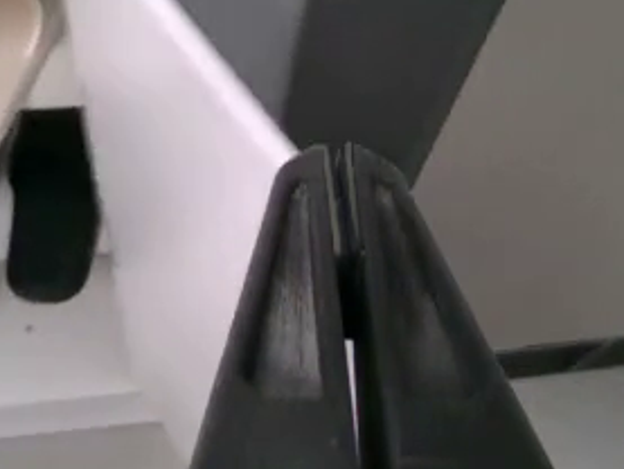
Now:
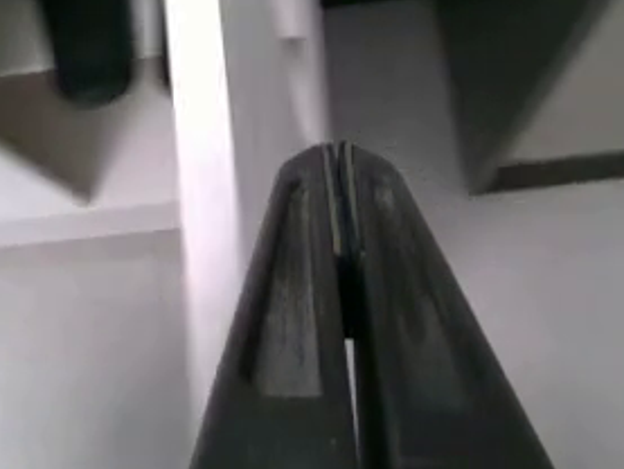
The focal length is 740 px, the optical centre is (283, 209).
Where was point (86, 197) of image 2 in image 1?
out of view
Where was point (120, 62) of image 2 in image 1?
out of view
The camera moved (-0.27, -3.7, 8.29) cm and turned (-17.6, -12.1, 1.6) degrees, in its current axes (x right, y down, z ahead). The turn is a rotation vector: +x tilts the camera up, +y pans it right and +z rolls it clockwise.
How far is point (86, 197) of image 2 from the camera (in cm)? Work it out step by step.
In image 1: out of view, so can't triangulate
Depth by eye ≈ 90.7 cm
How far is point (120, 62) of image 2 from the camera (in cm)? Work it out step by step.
In image 1: out of view, so can't triangulate
Depth by eye ≈ 63.0 cm
